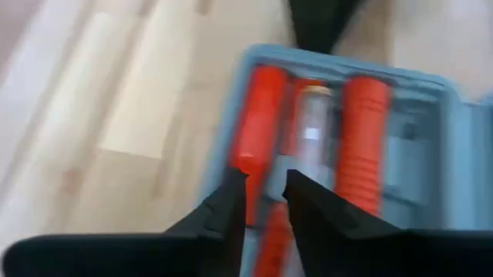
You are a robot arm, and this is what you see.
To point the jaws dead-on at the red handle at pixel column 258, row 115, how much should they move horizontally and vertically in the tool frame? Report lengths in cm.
left by 0.4; up by 2.3
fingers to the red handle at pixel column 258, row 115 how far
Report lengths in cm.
3.4
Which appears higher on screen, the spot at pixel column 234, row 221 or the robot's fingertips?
the robot's fingertips
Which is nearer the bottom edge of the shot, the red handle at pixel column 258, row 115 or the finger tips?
the finger tips
